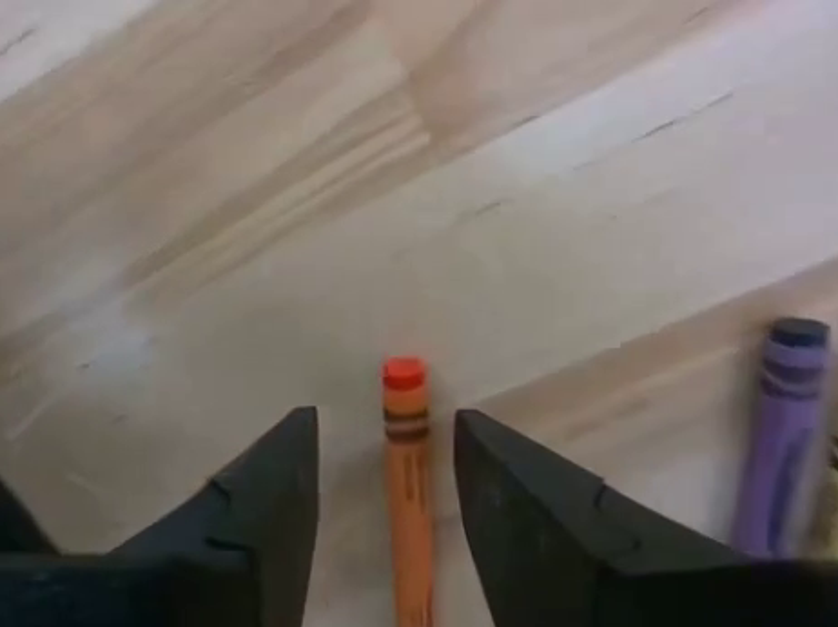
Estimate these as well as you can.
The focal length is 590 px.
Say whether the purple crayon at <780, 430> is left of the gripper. nope
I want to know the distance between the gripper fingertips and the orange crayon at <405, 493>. roughly 0.014m
